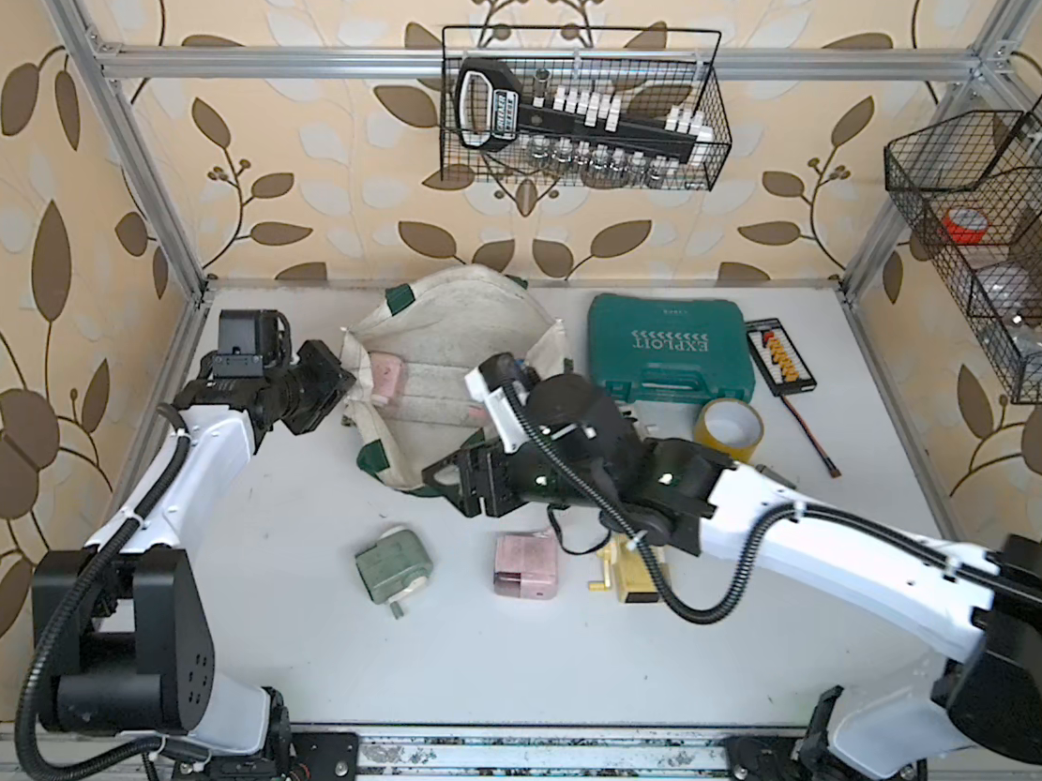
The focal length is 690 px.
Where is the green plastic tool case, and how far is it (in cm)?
(649, 350), 106.7 cm
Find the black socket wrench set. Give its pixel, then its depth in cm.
(551, 128), 86.7 cm
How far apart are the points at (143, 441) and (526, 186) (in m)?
0.722
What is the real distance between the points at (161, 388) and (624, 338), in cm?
76.1
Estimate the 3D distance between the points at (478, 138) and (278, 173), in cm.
35.2
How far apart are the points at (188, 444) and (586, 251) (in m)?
0.817
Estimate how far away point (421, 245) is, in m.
1.196
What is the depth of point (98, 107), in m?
0.964
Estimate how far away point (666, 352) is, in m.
1.066
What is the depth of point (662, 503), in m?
0.528
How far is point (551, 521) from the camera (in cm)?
64.3
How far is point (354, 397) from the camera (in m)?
0.861
